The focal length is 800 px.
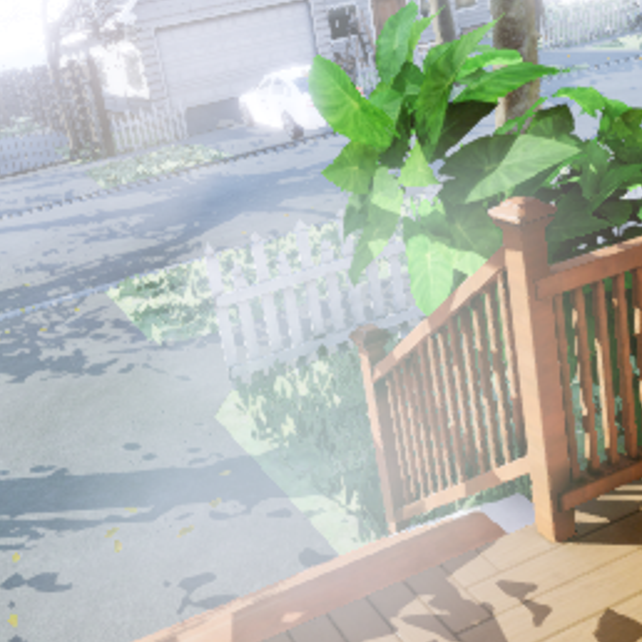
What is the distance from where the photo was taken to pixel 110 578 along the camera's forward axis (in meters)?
4.28

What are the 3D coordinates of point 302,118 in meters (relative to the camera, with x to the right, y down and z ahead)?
(-0.50, -4.64, 17.66)

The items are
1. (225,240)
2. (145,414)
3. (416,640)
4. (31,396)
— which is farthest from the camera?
(225,240)

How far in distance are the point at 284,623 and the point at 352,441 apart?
241 cm

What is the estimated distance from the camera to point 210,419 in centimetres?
592

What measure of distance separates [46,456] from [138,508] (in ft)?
4.11

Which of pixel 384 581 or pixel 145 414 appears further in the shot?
pixel 145 414

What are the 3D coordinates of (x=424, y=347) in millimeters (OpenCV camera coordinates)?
(392, 82, 3391)

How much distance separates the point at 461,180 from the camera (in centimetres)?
322

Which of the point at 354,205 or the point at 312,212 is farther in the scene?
the point at 312,212

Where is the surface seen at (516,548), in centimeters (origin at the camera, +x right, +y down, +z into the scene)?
(62, 74, 294)

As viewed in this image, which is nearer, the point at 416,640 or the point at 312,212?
the point at 416,640

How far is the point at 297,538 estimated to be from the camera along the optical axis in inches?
173

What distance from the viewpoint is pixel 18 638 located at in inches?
155

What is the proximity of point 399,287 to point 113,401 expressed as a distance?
2.50m

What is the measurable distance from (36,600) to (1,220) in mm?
12700

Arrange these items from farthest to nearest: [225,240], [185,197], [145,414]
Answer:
[185,197] → [225,240] → [145,414]

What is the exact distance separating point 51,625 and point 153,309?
482 cm

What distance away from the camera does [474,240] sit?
10.4 ft

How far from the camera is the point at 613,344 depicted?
12.9ft

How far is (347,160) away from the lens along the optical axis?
369 cm

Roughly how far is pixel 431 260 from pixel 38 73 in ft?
97.6

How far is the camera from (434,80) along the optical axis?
3192 millimetres
